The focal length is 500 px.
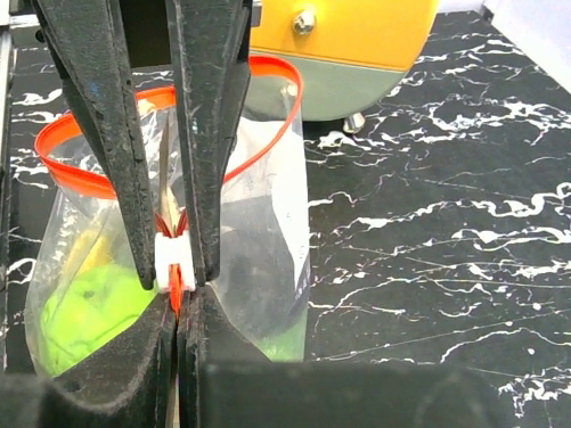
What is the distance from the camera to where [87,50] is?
0.104m

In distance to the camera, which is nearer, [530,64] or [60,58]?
[60,58]

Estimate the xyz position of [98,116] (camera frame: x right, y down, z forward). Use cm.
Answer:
(-4.2, -2.2, 10.8)

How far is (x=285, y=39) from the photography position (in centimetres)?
48.6

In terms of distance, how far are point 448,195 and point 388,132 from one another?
0.352 feet

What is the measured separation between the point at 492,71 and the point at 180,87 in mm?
705

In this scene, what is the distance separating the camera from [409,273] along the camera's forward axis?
0.464 metres

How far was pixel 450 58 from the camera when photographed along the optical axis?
0.736m

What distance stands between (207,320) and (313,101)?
0.458 metres

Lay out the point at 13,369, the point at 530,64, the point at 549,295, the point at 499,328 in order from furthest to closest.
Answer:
the point at 530,64, the point at 549,295, the point at 499,328, the point at 13,369

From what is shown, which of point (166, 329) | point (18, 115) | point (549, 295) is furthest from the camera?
point (18, 115)

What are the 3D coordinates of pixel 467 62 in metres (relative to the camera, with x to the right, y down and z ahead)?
(0.246, -0.209, 0.735)

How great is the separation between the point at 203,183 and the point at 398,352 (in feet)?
1.092

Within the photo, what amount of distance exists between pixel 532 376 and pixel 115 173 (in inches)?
15.90

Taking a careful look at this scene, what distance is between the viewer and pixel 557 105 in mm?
688

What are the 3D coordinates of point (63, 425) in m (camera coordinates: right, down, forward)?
(-0.019, 0.018, 0.039)

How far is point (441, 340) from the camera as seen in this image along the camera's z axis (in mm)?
422

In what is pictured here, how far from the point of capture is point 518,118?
655 millimetres

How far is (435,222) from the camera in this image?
0.513m

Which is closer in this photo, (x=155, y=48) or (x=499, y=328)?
(x=155, y=48)

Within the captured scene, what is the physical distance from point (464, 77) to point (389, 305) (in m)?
0.400

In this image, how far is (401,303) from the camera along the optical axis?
0.441 metres

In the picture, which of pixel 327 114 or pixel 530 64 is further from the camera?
pixel 530 64
